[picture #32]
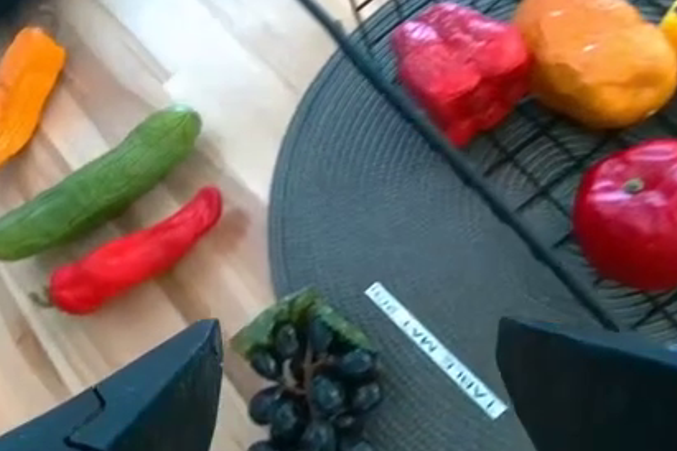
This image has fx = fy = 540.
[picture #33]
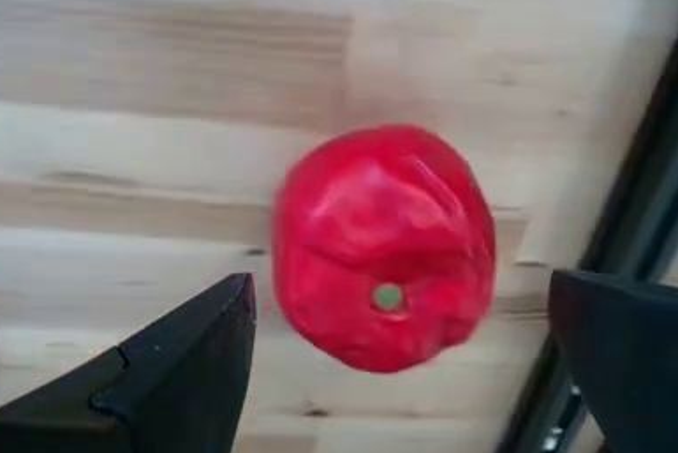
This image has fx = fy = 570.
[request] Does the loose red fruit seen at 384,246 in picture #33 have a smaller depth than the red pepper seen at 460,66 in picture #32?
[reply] Yes
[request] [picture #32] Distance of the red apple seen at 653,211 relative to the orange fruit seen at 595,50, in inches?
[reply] Approximately 4 inches
